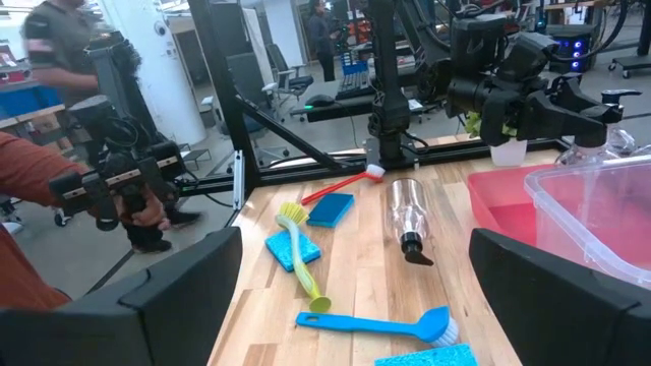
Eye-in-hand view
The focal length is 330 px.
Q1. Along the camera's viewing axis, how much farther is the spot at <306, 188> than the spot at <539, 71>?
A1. 39.1 centimeters

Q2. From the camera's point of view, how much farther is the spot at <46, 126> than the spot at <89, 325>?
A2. 279.3 centimeters

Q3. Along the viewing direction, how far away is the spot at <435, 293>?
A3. 43.5 centimeters

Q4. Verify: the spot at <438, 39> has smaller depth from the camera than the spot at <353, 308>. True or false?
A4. false

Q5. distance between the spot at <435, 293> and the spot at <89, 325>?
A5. 44.5 centimeters

